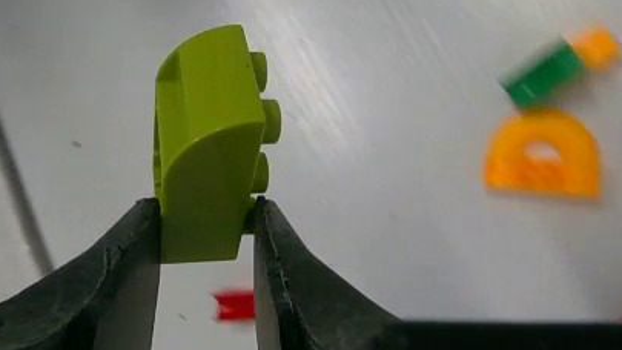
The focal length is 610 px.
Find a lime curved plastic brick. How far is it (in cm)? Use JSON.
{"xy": [209, 141], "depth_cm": 11.7}
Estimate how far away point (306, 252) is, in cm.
10.8
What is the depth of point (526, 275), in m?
0.284
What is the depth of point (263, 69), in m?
0.129
